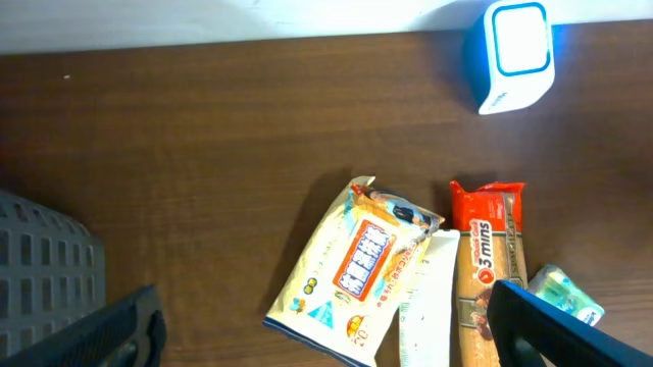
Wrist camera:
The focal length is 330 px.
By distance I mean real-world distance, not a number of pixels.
Input: Checking: how far is the spot at pixel (621,196) from the spot at pixel (131,266)? A rough figure will do.
Output: 65 cm.
Input: What's the distance from my viewpoint to the spot at pixel (28,273)? A rough figure will do.
Output: 26 cm.
Input: What's the depth of the spot at pixel (476,329) in this frame? A rough figure will do.
Output: 37 cm.
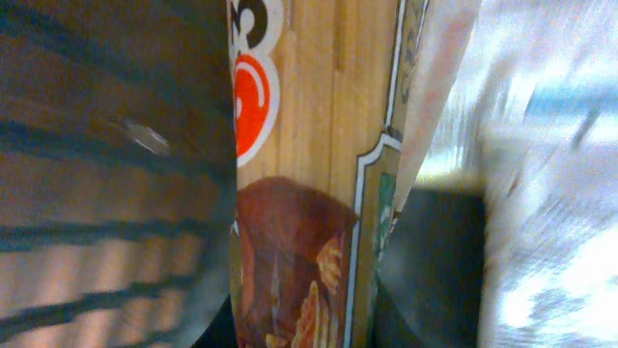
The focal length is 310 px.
Input: What's the distance from my viewpoint to the spot at pixel (378,316)? A rough figure will do.
Output: 7 cm.
